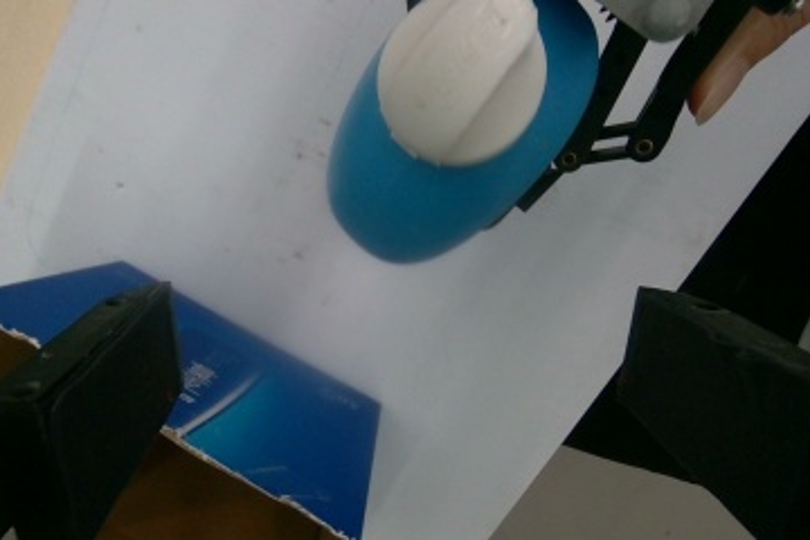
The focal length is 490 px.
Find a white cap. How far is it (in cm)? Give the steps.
Position in the image: (462, 64)
Endpoints: (379, 82), (543, 82)
Apparent size = 543 - 379 = 164 px
True size ≈ 3.2 cm
Depth = focal length * true size / apparent size = 490 * 3.2 / 164 = 9.6 cm
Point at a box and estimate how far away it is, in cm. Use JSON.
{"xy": [255, 471], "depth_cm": 25.2}
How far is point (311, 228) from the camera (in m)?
0.383
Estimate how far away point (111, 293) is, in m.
0.344
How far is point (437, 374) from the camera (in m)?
0.393
